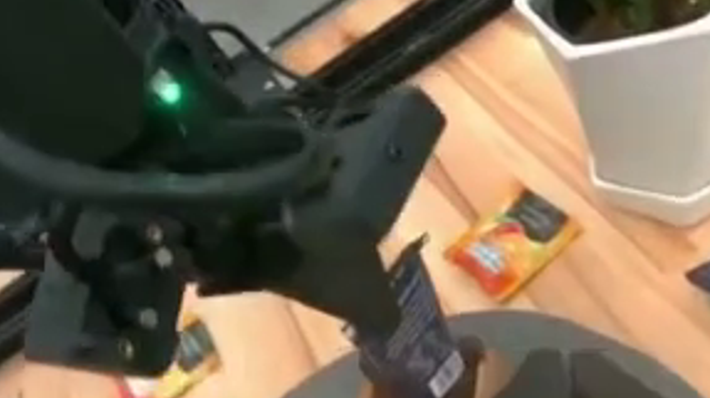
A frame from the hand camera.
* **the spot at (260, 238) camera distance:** 288 mm
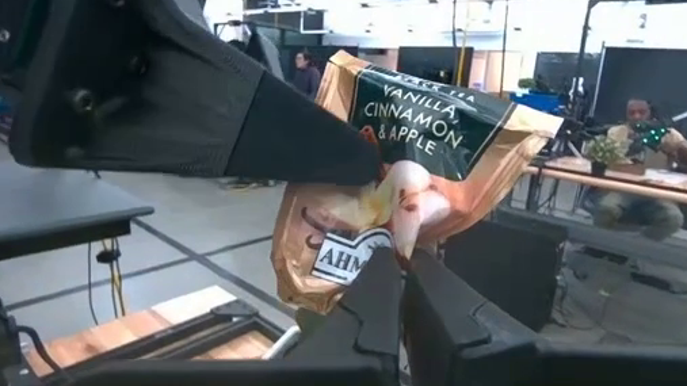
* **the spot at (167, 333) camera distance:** 702 mm
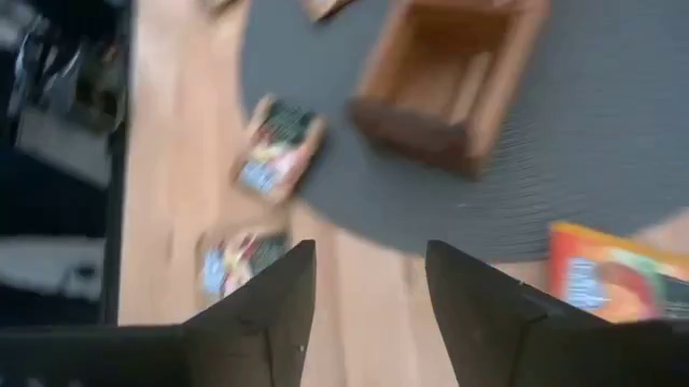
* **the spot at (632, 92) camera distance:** 198 mm
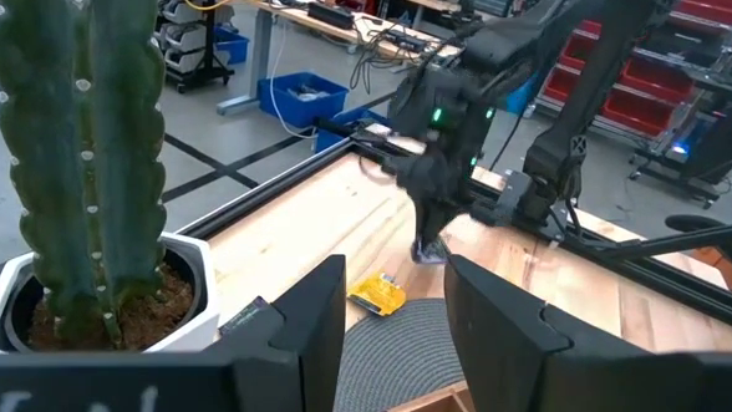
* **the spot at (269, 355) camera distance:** 57 mm
